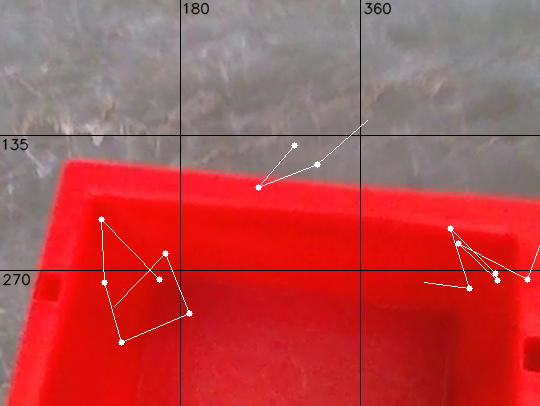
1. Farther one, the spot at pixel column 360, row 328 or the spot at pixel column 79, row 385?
The spot at pixel column 360, row 328.
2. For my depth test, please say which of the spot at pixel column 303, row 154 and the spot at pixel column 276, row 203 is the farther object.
The spot at pixel column 303, row 154.
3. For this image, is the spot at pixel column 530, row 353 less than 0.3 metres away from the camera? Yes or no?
Yes.
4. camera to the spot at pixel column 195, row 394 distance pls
Approximately 0.231 metres.
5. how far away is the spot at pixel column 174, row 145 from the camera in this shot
Approximately 0.266 metres.
